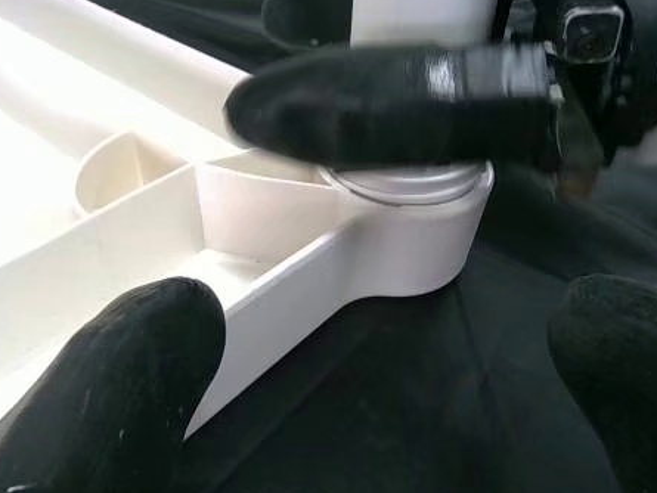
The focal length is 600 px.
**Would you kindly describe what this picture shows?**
Black gripper fingers are around the rounded corner of a white plastic tray-like piece, where a white upright post stands, with a black surface underneath.

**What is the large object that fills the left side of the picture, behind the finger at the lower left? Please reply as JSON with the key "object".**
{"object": "white plastic tray-like piece"}

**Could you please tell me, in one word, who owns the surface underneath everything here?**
Unknown

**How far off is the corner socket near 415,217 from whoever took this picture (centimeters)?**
Approximately 17.8 cm

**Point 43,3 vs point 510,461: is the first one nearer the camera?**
Nope

